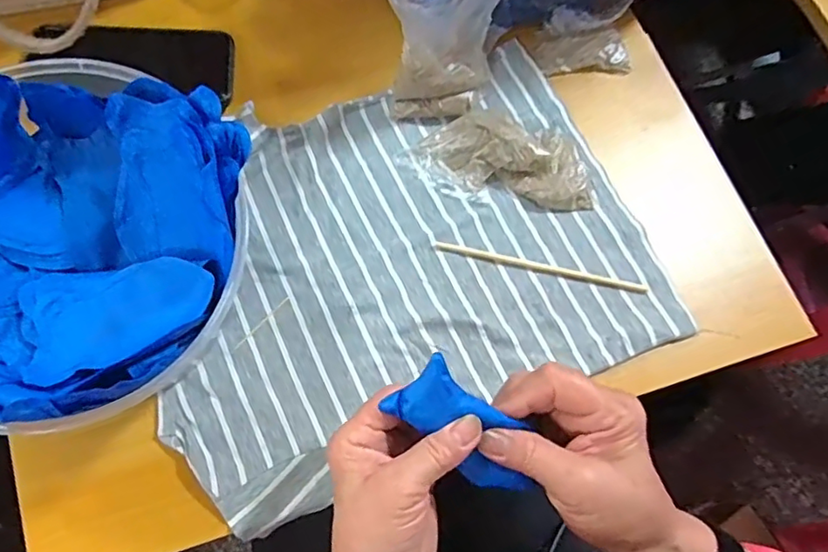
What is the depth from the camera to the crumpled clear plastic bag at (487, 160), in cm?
45.3
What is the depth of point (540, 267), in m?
0.439
